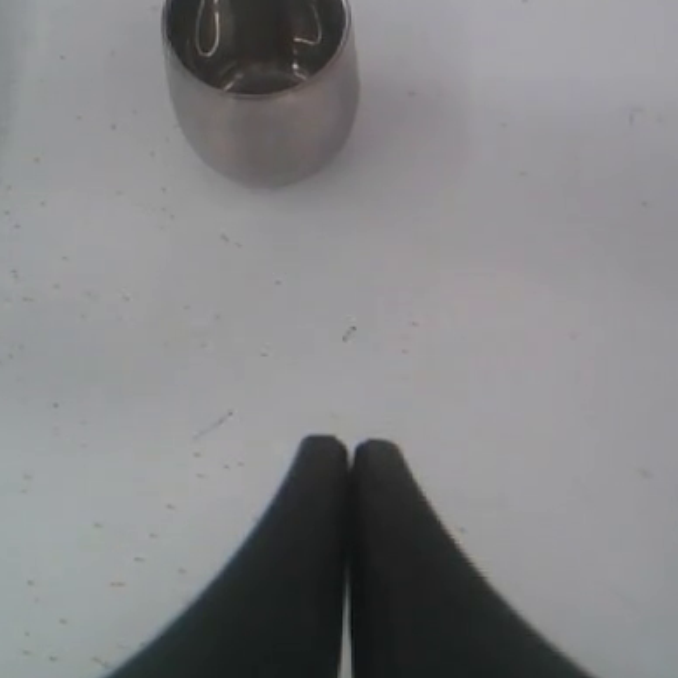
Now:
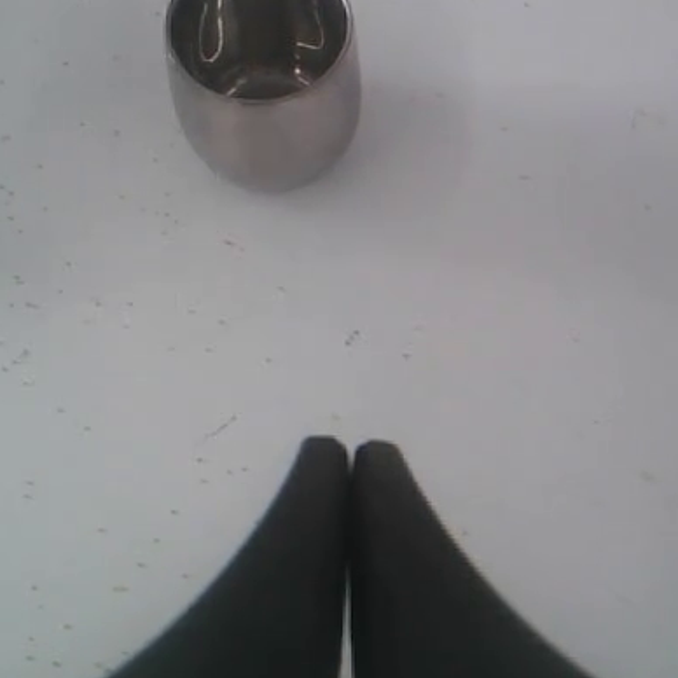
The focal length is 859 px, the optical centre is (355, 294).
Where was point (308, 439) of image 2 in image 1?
[307, 438]
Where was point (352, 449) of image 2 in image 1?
[351, 448]
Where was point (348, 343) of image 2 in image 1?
[345, 339]
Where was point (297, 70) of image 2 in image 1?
[295, 65]
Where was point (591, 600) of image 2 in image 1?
[587, 596]
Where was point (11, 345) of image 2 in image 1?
[7, 339]
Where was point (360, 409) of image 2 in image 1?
[357, 407]
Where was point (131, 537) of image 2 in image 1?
[128, 532]
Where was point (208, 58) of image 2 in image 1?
[205, 52]
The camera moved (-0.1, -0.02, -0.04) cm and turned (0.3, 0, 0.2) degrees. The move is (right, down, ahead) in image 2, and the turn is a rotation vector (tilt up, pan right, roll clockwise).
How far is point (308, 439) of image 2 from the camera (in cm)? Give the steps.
Same point in image 1: (307, 438)
Lens distortion: small
With the camera's turn undone = (307, 438) rotated by (-0.3, 0, -0.2) degrees = (307, 443)
Shift in y = 443 - 439 = 4 px, too small to triangulate
Estimated depth ~ 32.1 cm
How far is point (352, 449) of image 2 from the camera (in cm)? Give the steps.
Same point in image 1: (351, 448)
Lens distortion: small
With the camera's turn undone = (351, 448) rotated by (-0.3, 0, -0.2) degrees = (352, 453)
Shift in y = 453 - 449 = 4 px, too small to triangulate
Estimated depth ~ 32.4 cm
